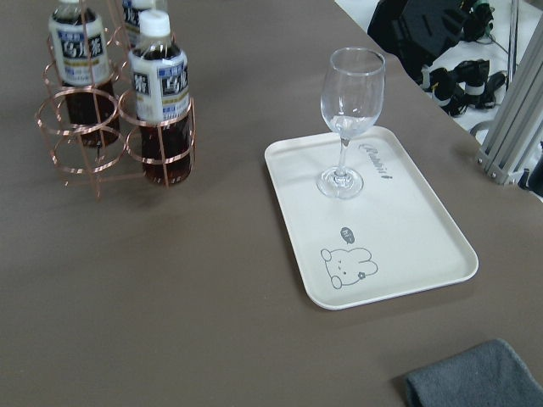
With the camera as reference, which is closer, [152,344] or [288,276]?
[152,344]

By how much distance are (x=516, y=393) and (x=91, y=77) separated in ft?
2.039

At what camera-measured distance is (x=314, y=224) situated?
544mm

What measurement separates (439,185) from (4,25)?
1.144 meters

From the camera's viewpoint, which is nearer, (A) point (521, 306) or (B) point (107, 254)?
(A) point (521, 306)

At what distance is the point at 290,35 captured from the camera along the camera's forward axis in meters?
0.937

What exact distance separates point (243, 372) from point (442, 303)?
0.797 ft

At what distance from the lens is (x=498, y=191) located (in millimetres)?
576

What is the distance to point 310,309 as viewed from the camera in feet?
1.510

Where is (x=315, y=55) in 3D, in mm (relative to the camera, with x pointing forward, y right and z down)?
(868, 94, -325)

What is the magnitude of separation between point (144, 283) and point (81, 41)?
0.319 m

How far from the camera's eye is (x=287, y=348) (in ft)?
1.408

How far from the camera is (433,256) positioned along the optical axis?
50.3 centimetres

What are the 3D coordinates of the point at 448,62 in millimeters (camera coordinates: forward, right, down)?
(1024, 460, -366)

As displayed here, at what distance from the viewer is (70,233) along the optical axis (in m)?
0.546

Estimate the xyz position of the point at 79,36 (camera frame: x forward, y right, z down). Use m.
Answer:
(0.495, -0.244, -0.211)

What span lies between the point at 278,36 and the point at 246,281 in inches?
26.33

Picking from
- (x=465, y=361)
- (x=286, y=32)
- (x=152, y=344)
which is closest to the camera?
(x=465, y=361)

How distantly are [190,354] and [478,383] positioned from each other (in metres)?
0.298

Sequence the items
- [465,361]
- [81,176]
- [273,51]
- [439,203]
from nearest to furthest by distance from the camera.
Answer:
[465,361], [439,203], [81,176], [273,51]

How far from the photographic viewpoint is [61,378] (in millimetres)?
414

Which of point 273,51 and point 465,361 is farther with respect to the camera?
point 273,51

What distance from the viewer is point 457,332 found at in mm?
435
